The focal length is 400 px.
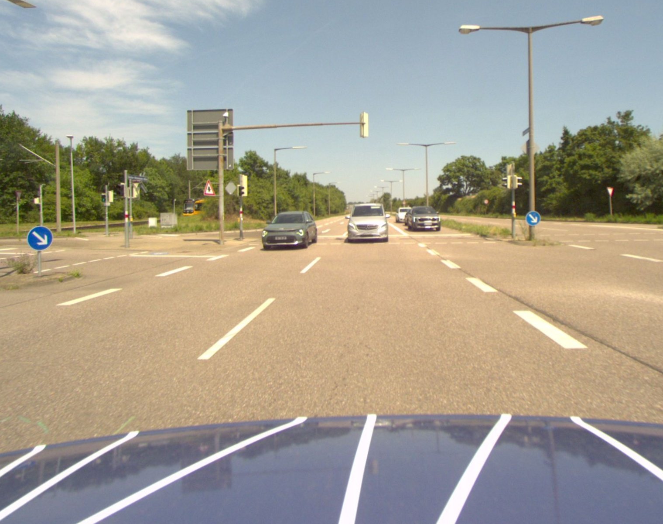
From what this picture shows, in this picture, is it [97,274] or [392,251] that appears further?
[392,251]

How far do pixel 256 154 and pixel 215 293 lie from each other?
53.2 meters

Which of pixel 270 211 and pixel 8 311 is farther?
pixel 270 211

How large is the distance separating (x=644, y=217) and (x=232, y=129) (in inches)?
1179

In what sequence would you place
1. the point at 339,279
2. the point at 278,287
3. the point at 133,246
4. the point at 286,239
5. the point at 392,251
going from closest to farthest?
the point at 278,287, the point at 339,279, the point at 392,251, the point at 286,239, the point at 133,246

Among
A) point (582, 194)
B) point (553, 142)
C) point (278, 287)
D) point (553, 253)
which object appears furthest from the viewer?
point (553, 142)

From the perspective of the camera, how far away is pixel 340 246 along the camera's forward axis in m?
17.9

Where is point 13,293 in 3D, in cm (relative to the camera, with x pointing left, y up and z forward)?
(686, -62, 962)

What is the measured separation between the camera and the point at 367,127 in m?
17.0

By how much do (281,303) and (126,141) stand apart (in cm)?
7391

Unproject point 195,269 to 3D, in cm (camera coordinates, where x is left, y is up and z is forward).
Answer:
(402, -16, 1263)

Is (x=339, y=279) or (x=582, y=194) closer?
(x=339, y=279)

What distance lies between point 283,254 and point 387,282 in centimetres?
765

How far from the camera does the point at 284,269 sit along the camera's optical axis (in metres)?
11.8

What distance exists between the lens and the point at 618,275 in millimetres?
8123

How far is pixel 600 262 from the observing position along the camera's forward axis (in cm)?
1005

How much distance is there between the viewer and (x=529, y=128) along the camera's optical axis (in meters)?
15.2

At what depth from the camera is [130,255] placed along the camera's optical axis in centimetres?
1723

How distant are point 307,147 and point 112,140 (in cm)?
4225

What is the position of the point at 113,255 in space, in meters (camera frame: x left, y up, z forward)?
(8.85, 0.40, 17.54)

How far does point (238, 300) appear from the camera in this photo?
801 cm

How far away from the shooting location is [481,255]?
1236cm

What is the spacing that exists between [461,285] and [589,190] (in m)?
39.9
